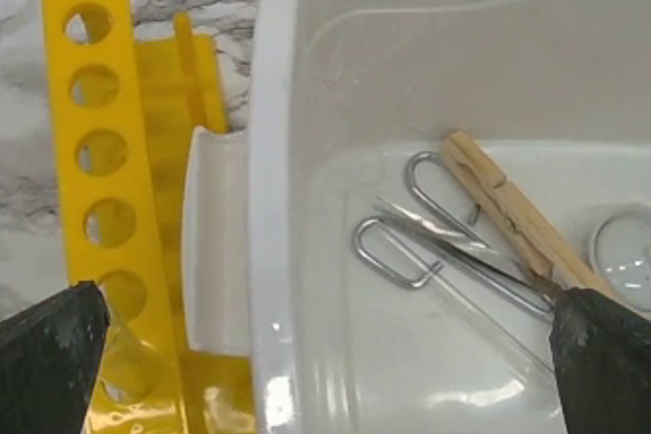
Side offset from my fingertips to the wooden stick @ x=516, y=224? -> About 8.8 centimeters to the right, I think.
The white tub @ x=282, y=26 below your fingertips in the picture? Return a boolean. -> False.
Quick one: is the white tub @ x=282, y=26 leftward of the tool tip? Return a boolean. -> True
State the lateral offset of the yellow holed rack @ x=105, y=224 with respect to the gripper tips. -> From here, 10.2 centimeters to the left.
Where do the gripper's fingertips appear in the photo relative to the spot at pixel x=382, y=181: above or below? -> The gripper's fingertips appear below the spot at pixel x=382, y=181 in the photo.
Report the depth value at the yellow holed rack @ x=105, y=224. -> Maybe 32.3 centimeters.
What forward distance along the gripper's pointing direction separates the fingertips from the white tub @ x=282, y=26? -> It's 13.3 centimeters.
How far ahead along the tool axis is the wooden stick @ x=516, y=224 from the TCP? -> 17.6 centimeters in the pointing direction.
